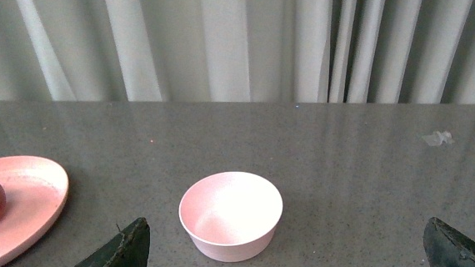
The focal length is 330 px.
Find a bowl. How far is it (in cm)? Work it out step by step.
Position in the image: (230, 215)
Endpoints: (210, 258), (246, 172)
Size in the image = √((246 − 210)² + (258 − 172)²) = 93 px
True size ≈ 11.9 cm
Depth = focal length × true size ÷ size in the image = 330 × 11.9 ÷ 93 = 42.2 cm
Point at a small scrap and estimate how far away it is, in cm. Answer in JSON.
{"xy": [437, 138], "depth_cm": 60.3}
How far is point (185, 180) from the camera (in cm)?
50.0
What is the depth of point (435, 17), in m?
0.613
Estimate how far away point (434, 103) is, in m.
0.723
